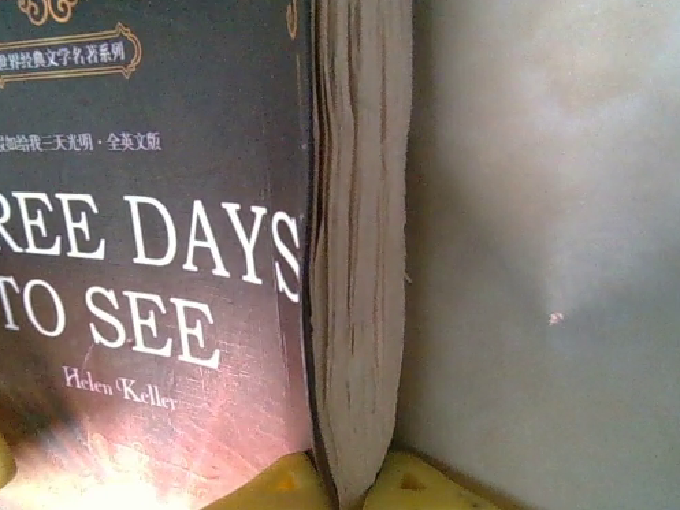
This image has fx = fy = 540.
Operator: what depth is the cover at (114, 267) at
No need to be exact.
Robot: 4 inches, roughly.
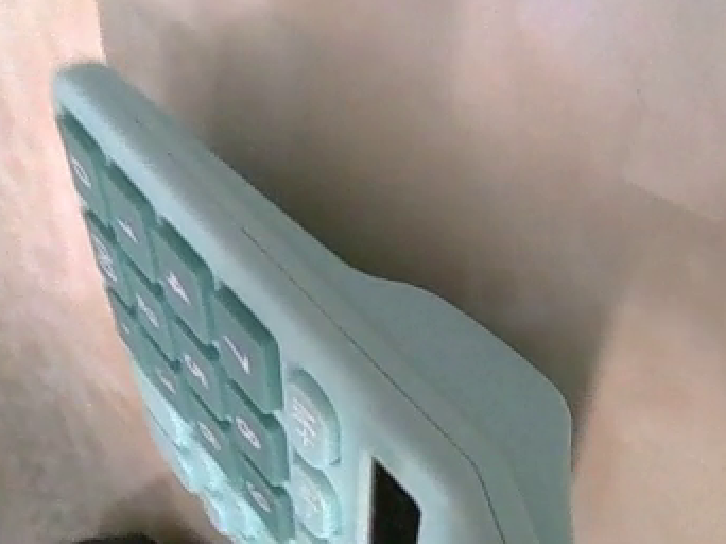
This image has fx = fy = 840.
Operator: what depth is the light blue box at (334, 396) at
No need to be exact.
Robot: 4 inches, roughly.
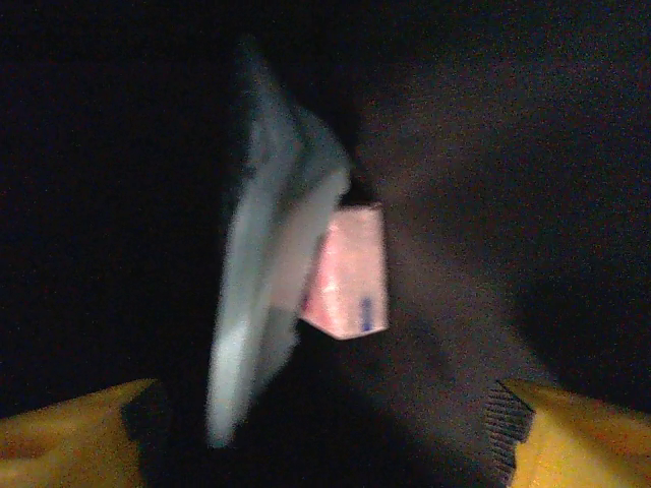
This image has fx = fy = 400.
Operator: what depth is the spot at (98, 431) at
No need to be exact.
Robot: 3 inches, roughly.
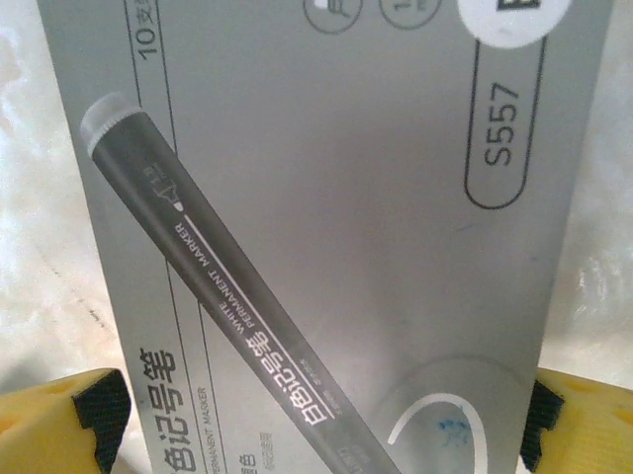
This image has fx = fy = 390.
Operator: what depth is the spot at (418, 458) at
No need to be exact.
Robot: 3 inches, roughly.
